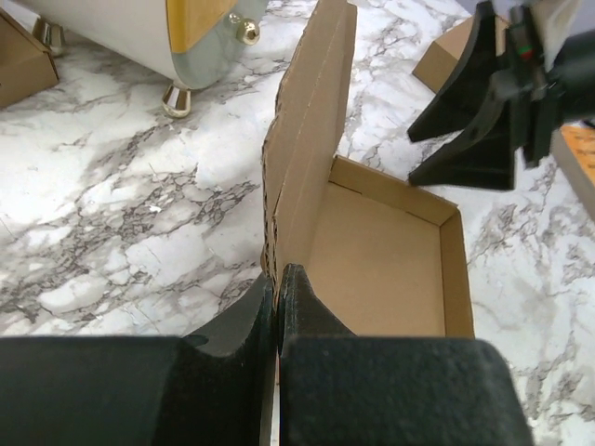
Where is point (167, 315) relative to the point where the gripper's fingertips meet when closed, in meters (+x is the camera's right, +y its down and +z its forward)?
(-0.087, 0.043, 0.108)

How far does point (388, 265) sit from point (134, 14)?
10.57 inches

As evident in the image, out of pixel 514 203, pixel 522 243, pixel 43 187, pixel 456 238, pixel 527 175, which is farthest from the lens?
pixel 527 175

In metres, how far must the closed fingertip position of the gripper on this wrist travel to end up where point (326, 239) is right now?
0.172

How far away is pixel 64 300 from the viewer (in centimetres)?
24.2

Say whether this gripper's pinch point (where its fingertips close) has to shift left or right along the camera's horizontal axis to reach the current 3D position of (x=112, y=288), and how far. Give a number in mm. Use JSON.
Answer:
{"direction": "left", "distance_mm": 125}

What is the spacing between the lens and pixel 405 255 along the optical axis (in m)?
0.338

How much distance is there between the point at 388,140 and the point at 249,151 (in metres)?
0.164

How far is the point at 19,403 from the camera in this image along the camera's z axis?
3.0 cm

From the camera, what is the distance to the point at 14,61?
10.93 inches

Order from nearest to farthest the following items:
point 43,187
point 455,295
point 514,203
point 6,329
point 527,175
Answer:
point 6,329
point 43,187
point 455,295
point 514,203
point 527,175

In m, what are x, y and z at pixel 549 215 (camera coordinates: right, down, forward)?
(0.302, -0.016, 0.438)

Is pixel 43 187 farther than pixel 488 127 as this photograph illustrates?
Yes

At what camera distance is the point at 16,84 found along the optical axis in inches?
11.30

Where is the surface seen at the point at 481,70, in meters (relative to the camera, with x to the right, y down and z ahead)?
(0.137, -0.120, 0.274)

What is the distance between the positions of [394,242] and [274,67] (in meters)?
0.241

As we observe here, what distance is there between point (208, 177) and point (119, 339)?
29.7 cm

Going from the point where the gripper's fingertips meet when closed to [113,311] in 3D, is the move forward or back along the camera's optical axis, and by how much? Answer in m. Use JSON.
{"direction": "forward", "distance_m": 0.098}

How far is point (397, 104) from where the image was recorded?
1.473ft

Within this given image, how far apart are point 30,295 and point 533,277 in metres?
0.448

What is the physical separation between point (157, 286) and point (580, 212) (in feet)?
1.657

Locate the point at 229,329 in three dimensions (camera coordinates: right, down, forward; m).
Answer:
(-0.016, 0.023, 0.083)

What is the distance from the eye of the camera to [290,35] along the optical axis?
0.451 metres

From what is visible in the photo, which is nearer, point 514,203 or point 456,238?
point 456,238

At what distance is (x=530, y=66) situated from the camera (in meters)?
0.213

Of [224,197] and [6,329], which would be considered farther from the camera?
[224,197]

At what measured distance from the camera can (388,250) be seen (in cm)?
33.4
